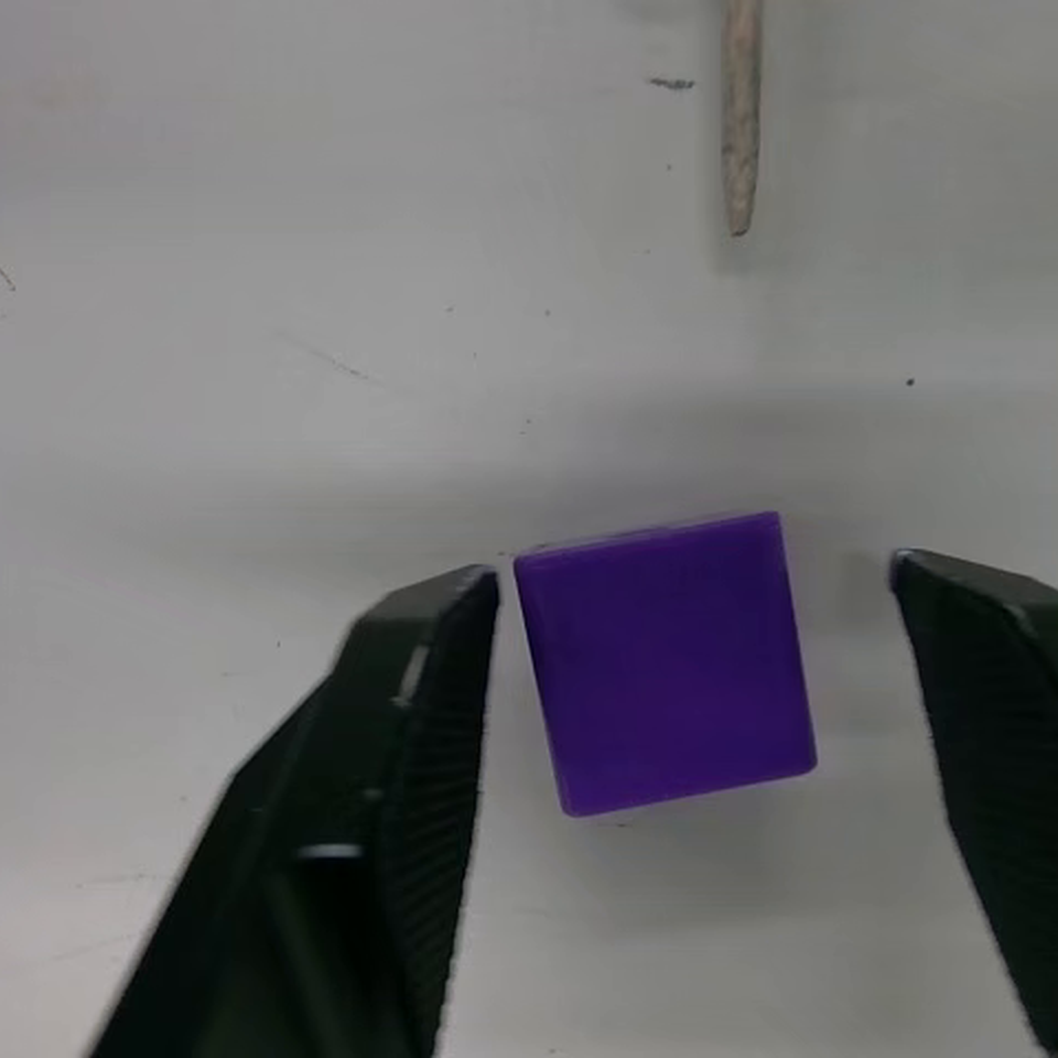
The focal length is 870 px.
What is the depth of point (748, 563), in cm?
9.3
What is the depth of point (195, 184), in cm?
11.2
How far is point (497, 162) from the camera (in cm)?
11.3
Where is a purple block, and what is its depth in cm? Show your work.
Position in the image: (662, 629)
Endpoints: (644, 531), (693, 793)
Span in pixels = √((693 - 644)² + (793 - 531)²) = 267 px
Actual span ≈ 3.0 cm
Distance = focal length · actual span / span in pixels = 870 · 3.0 / 267 = 9.8 cm
